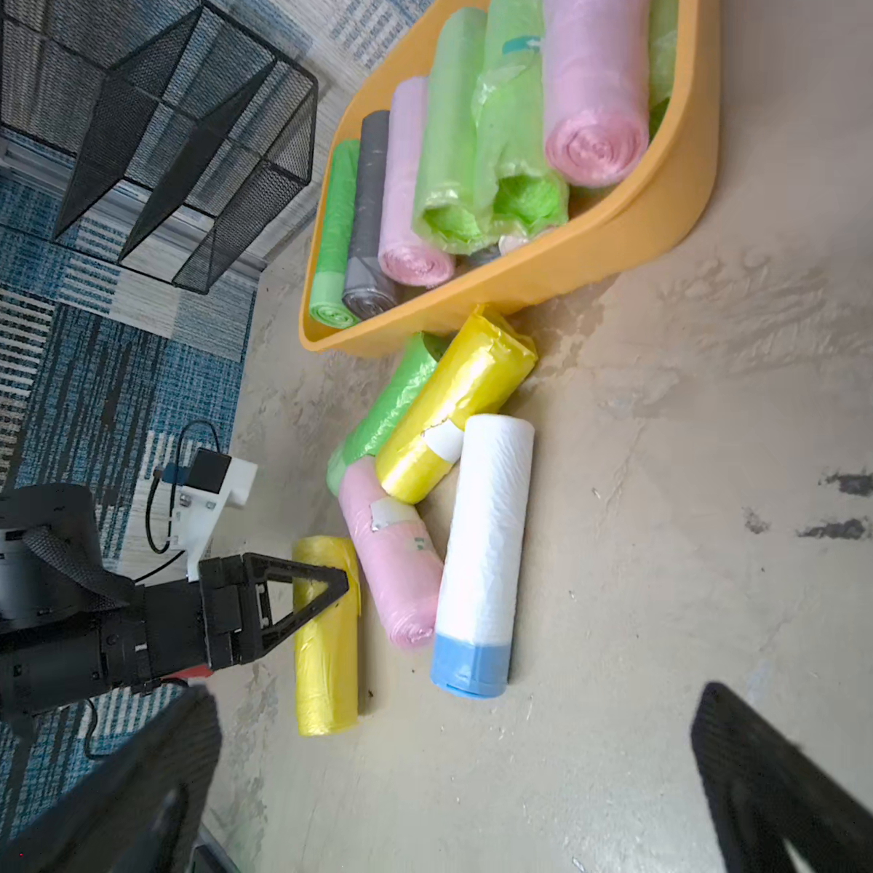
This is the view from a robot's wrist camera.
**If someone said the green roll at pixel (x=425, y=347) is farther from the camera than the pink roll at pixel (x=594, y=41), would they be right or wrong? Format: JSON**
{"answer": "right"}

**Rebuilding this photo as paper cutout layers, should the green roll at pixel (x=425, y=347) be placed behind the pink roll at pixel (x=594, y=41)? Format: JSON**
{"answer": "yes"}

**Would moving the gripper right in the camera's view bring it closer to the pink roll at pixel (x=594, y=41)? Format: JSON**
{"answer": "yes"}

**Which would survive longer if the image were gradually cropped from the left: the pink roll at pixel (x=594, y=41) or the green roll at pixel (x=425, y=347)? Format: JSON**
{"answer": "the pink roll"}

